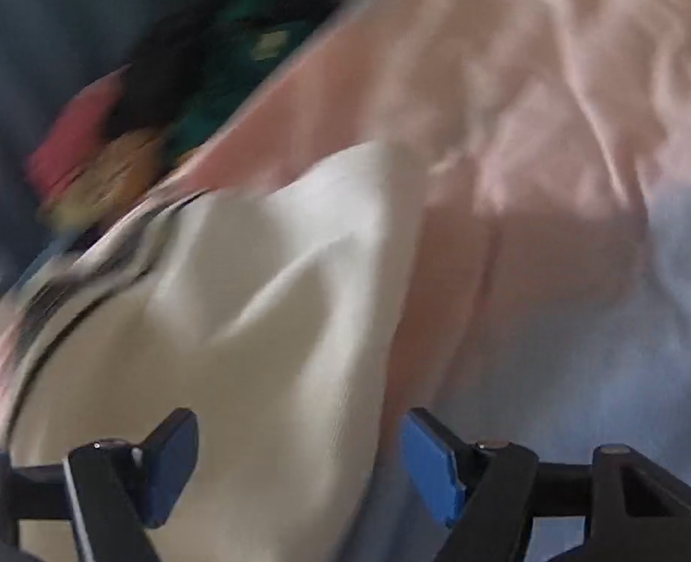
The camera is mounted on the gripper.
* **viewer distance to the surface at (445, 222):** 0.260 m
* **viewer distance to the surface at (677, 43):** 0.246 m
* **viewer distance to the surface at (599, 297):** 0.199 m
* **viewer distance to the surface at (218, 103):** 0.954 m
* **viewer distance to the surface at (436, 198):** 0.273 m
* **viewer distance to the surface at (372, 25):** 0.362 m
